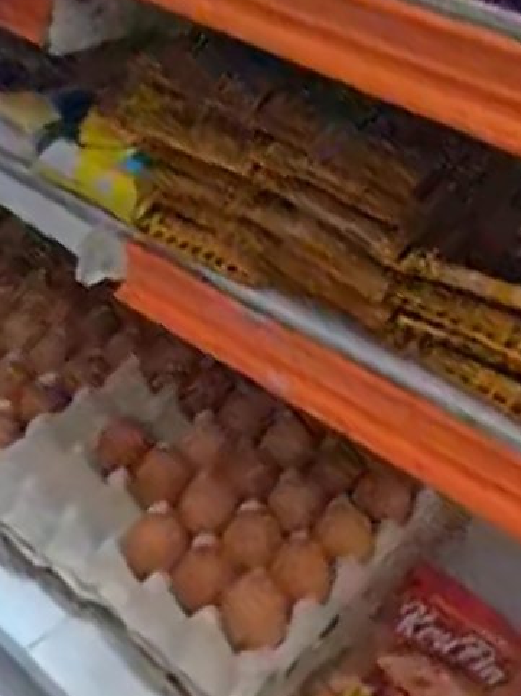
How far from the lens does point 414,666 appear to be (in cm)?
71.3

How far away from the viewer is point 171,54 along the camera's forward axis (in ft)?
1.924

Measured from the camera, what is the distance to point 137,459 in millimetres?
813

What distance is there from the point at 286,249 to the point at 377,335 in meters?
0.066

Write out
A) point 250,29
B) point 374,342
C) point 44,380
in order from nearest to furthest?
point 250,29
point 374,342
point 44,380

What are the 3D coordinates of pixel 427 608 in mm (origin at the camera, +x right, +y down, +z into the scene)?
(124, 192, 767)

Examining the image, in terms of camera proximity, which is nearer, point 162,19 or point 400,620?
point 162,19

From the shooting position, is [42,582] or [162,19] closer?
[162,19]

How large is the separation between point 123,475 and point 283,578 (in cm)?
15.9

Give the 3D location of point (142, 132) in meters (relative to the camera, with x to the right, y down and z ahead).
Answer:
(-0.071, -0.130, 0.620)

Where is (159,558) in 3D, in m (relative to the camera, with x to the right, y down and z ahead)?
(-0.071, 0.148, 0.740)

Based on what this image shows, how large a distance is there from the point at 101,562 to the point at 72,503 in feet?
0.165

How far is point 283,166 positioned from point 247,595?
1.063 ft

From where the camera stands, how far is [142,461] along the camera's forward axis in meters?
0.812

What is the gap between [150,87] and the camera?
61.1 cm

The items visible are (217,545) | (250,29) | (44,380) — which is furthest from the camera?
(44,380)

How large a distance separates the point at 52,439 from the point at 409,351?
1.299ft

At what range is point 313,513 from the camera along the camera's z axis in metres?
0.758

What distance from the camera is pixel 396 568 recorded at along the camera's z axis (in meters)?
0.760

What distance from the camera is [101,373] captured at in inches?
35.75

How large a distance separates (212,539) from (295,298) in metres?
0.272

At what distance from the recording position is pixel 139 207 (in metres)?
0.614

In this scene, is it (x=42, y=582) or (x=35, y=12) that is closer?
(x=35, y=12)
